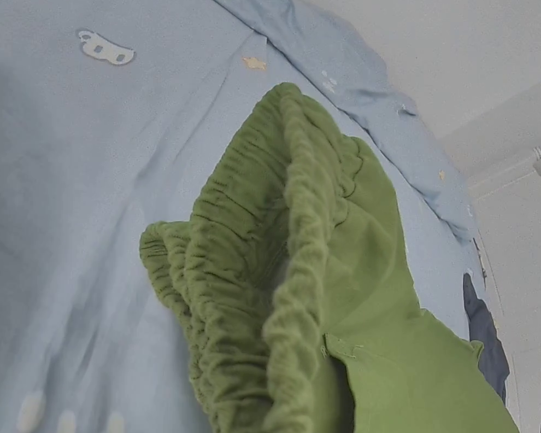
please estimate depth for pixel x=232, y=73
11.6 inches
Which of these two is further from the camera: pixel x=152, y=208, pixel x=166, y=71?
pixel x=166, y=71
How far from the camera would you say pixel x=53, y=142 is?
5.1 inches
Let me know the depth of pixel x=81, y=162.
5.3 inches
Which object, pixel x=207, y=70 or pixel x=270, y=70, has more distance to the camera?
pixel x=270, y=70
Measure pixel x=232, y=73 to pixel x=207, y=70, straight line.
1.5 inches
